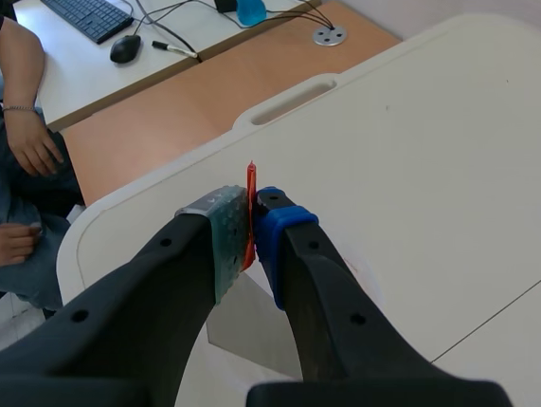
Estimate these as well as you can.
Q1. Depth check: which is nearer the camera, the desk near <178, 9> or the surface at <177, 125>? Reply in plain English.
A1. The surface at <177, 125> sits closer.

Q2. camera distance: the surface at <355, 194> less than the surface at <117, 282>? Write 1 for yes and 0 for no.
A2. 0

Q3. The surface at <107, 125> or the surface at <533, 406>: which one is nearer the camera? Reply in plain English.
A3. The surface at <533, 406> is nearer the lens.

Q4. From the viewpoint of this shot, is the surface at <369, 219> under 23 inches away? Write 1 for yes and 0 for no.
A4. 1

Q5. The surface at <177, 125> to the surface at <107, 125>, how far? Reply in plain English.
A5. Around 6.2 inches.

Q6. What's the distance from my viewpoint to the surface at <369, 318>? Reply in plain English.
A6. Maybe 2.6 inches.

